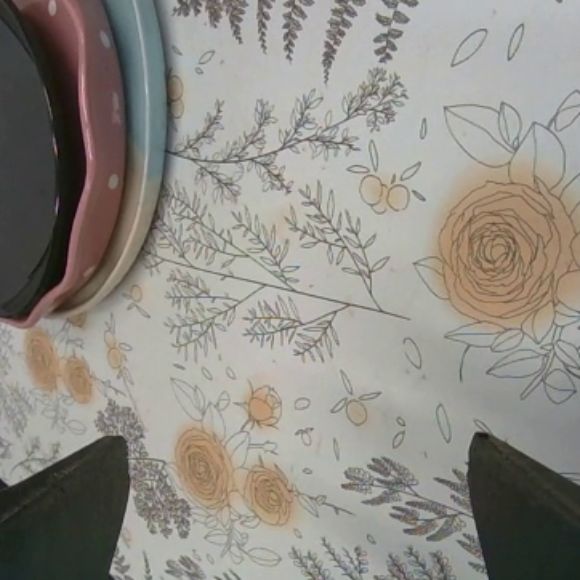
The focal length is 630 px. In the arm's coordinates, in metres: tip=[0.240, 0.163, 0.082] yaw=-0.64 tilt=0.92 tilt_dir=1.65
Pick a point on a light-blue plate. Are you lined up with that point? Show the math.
Light-blue plate: at (127, 5)
Going straight down, the gripper lands at: (444, 391)
Gap right in the picture ≈ -0.136 m
Gap up in the picture ≈ 0.136 m
Picture right, in the arm's axes = (cos(yaw), sin(yaw)) = (cos(-0.64), sin(-0.64)) = (0.802, -0.597)
Picture up, in the arm's axes = (-sin(yaw), cos(yaw)) = (0.597, 0.802)
Move = gap right × picture right + gap up × picture up = -0.136 × (0.802, -0.597) + 0.136 × (0.597, 0.802) = (-0.028, 0.190) m
Goal = tip + move = (0.240, 0.163) + (-0.028, 0.190) = (0.212, 0.353) m
Length of the move = √((-0.028)² + 0.190²) = 0.192 m
Lined up (within 0.02 m)? 0.192 ≥ 0.02, so no
